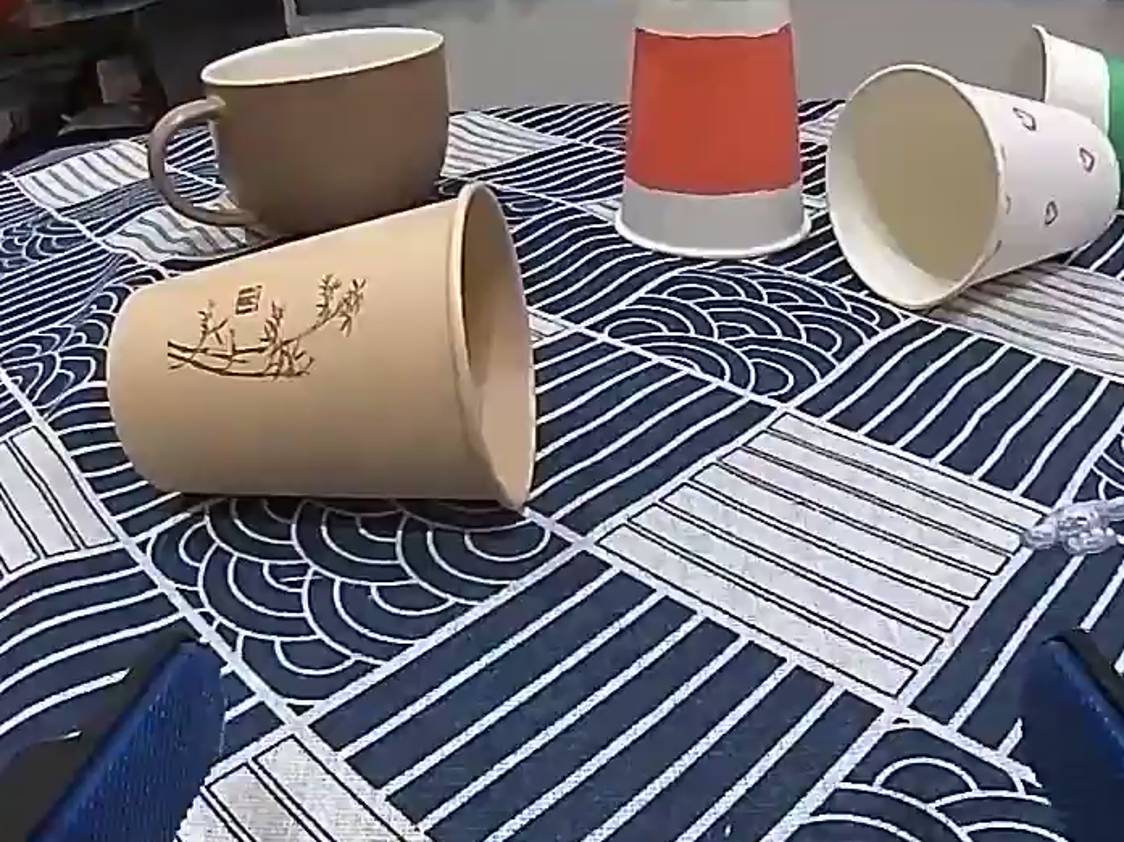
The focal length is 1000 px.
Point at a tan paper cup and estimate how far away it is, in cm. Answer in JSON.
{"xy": [323, 358], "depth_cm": 18.8}
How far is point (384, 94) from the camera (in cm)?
35.0
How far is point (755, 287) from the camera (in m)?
0.318
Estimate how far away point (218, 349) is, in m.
0.194
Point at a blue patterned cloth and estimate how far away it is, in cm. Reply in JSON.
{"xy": [779, 539], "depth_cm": 21.0}
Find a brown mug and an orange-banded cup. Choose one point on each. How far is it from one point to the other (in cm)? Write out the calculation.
Brown mug: pixel (312, 133), depth ≈ 34.5 cm
Orange-banded cup: pixel (711, 139), depth ≈ 33.2 cm
Gap across the image ≈ 14.4 cm
Depth gap = 34.5 - 33.2 = 1.3 cm
Total distance = sqrt(gap across the image^2 + depth gap^2) = sqrt(14.4^2 + 1.3^2) = 14.5 cm
